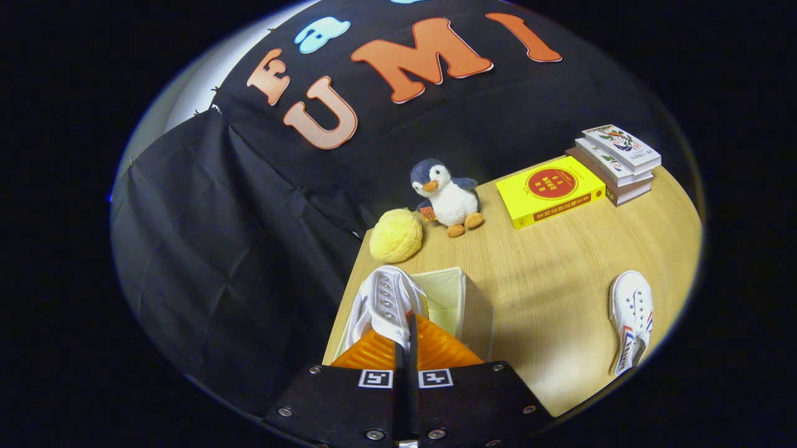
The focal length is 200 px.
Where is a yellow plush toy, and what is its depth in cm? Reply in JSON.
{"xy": [396, 235], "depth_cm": 52.3}
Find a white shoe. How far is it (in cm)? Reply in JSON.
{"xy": [391, 296], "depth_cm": 14.2}
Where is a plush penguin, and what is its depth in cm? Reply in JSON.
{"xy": [452, 201], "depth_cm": 48.0}
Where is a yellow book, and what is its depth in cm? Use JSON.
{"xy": [551, 188], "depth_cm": 38.2}
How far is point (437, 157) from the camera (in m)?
0.67
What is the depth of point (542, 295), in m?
0.28
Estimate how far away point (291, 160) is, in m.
0.80
